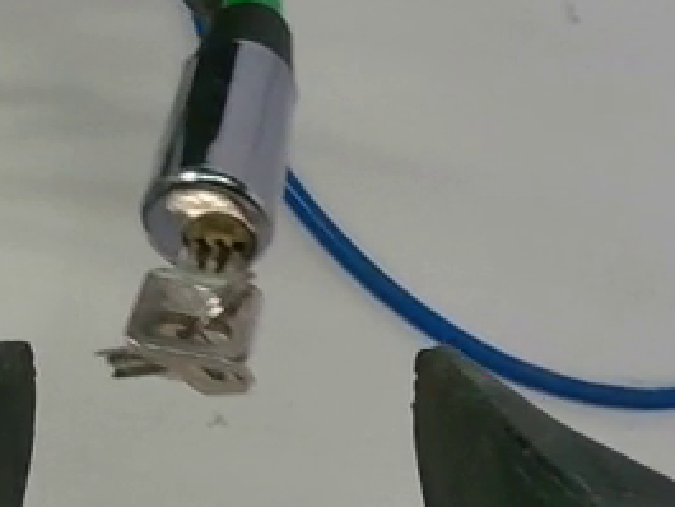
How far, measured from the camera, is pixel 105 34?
1.607 ft

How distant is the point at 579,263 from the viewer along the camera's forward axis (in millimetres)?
572

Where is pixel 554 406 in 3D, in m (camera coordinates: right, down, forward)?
(0.109, 0.078, 0.526)

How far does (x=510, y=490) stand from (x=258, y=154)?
2.91 inches

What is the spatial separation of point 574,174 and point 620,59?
10.3cm

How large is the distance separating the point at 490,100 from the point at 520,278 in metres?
0.109

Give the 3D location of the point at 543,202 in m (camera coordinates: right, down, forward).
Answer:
(0.114, -0.029, 0.576)

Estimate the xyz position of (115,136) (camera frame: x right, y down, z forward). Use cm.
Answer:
(-10.7, -5.6, 47.2)

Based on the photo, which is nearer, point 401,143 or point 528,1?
point 401,143

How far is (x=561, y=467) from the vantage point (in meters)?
0.099

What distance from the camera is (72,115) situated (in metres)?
0.466

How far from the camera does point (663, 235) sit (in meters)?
0.608

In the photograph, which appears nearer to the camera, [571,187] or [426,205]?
[426,205]

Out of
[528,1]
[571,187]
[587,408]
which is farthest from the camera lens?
[528,1]

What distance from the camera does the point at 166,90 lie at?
19.44 inches

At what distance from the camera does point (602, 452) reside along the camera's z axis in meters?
0.104

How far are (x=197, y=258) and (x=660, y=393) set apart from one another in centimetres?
44.9

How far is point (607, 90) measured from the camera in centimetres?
63.4

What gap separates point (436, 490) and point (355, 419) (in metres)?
0.340

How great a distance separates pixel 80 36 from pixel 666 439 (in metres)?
0.371

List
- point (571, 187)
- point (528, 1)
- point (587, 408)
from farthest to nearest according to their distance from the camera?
1. point (528, 1)
2. point (571, 187)
3. point (587, 408)

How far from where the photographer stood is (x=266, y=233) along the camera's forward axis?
15.5 centimetres

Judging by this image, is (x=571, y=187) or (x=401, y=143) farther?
(x=571, y=187)
